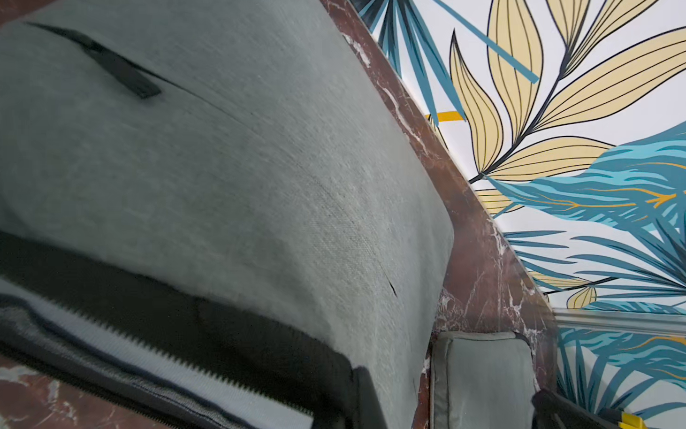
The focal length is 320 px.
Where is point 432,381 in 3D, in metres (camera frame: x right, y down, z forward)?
(0.110, 0.190, 0.390)

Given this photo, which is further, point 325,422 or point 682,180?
point 682,180

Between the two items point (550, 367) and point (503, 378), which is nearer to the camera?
point (503, 378)

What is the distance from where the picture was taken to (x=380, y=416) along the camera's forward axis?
0.075 m

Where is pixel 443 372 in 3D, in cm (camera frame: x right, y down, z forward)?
(12.1, 17.6, 38.2)

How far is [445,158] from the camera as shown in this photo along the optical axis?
50.6cm

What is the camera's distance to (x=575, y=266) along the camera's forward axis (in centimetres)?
69.3

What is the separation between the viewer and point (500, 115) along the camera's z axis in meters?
0.471

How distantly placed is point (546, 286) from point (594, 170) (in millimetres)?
396

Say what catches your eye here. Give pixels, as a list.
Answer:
- pale strip (171,360)

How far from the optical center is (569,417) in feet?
0.725

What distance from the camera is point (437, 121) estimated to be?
20.26 inches

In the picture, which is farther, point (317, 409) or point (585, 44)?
point (585, 44)

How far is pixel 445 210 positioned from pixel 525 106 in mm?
181

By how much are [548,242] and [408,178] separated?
467 mm

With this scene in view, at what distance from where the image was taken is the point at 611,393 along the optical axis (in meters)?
0.726

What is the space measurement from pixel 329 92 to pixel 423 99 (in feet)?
0.907

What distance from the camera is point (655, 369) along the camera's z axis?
2.299 feet
